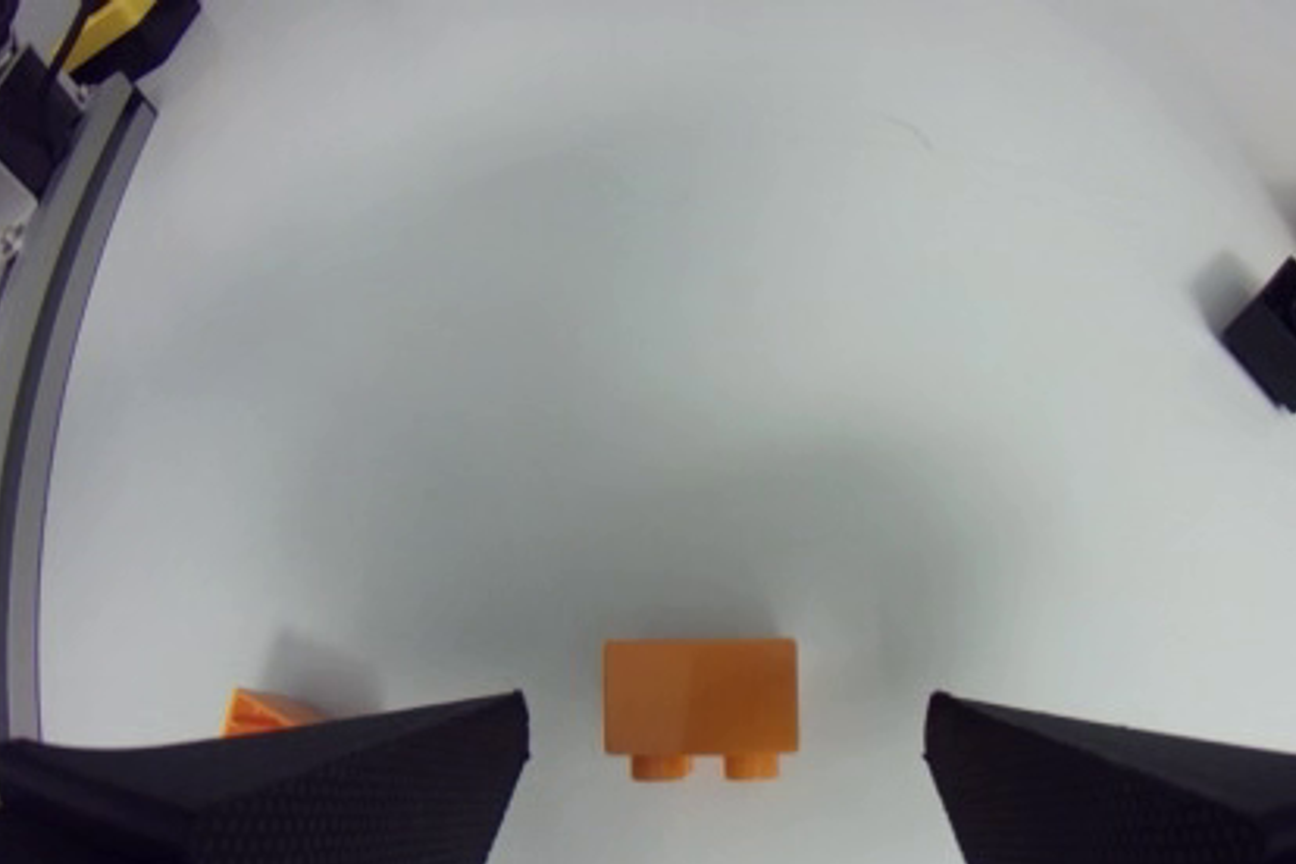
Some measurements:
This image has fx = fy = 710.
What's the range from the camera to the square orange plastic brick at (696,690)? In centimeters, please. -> 11.2 cm
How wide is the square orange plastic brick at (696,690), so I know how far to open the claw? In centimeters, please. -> 1.8 cm
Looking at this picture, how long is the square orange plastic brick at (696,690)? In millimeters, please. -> 31 mm
